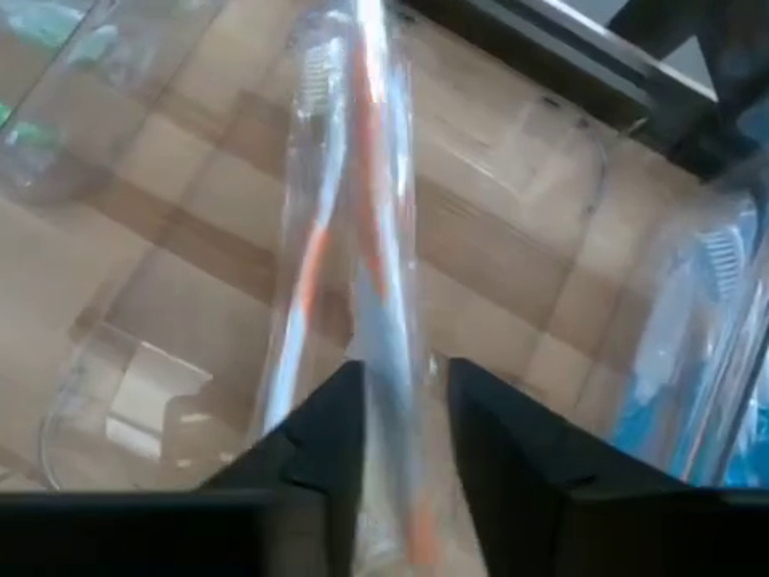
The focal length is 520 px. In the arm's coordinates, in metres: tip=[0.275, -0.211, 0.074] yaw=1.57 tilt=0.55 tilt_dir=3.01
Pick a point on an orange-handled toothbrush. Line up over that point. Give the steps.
Orange-handled toothbrush: at (362, 241)
Spot straight below the gripper: (374, 382)
Offset right in the picture ≈ -0.006 m
Offset up in the picture ≈ 0.050 m
Picture right, in the arm's axes = (cos(yaw), sin(yaw)) = (cos(1.57), sin(1.57)) = (0.001, 1.000)
Picture up, in the arm's axes = (-sin(yaw), cos(yaw)) = (-1.000, 0.001)
Move = offset right × picture right + offset up × picture up = -0.006 × (0.001, 1.000) + 0.050 × (-1.000, 0.001) = (-0.050, -0.006) m
Goal = tip + move = (0.275, -0.211) + (-0.050, -0.006) = (0.225, -0.217) m
Distance to move = √((-0.050)² + (-0.006)²) = 0.050 m
Lined up before the move (within 0.02 m)? 0.050 ≥ 0.02, so no
